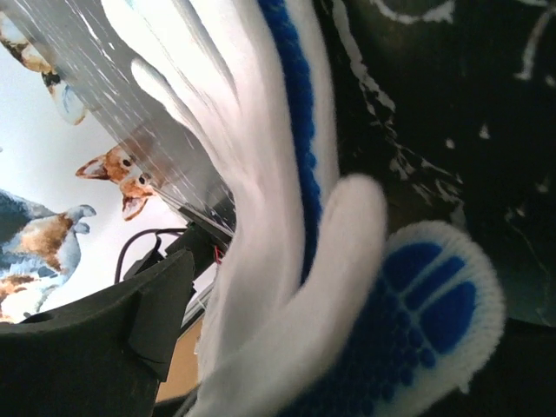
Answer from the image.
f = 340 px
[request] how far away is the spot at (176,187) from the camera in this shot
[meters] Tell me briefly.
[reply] Maybe 0.458 m.
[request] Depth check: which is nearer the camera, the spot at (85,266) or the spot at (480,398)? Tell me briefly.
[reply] Looks like the spot at (480,398).
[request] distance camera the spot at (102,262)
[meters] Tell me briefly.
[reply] Somewhere near 0.729 m.
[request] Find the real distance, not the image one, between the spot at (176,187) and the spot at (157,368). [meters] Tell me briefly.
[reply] Looks like 0.374 m.
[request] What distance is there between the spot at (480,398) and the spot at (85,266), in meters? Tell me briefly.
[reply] Looks like 0.792 m.
